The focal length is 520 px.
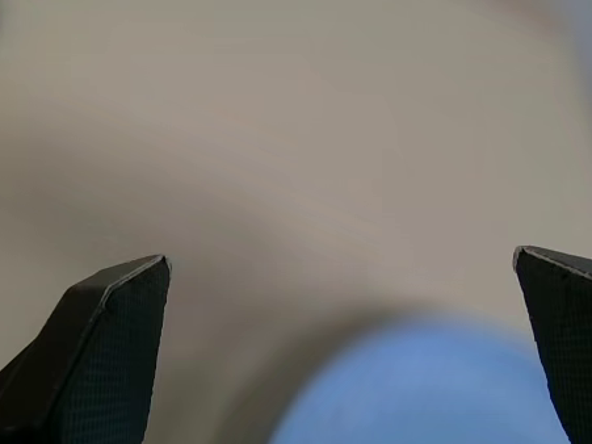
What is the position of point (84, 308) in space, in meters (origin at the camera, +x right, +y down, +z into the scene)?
(-0.029, 0.012, 0.070)

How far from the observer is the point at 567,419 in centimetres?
8.3

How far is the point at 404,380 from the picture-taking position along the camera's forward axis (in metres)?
0.198

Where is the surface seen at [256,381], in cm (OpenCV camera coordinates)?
(-1.4, 5.6, 18.0)

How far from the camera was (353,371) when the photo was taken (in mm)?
180

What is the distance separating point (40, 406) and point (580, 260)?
0.279 feet

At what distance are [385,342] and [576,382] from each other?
0.368 feet

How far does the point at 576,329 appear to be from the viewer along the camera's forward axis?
3.17 inches

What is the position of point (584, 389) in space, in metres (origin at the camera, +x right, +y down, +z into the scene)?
(0.044, 0.026, 0.078)

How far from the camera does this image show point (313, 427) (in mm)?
164

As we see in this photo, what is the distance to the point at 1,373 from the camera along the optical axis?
6.2 centimetres

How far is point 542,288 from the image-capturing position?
3.65 inches

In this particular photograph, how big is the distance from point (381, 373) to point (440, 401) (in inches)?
1.30

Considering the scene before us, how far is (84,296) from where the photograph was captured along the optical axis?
0.073m

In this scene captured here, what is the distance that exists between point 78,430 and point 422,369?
0.541 feet

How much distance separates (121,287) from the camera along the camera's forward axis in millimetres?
77
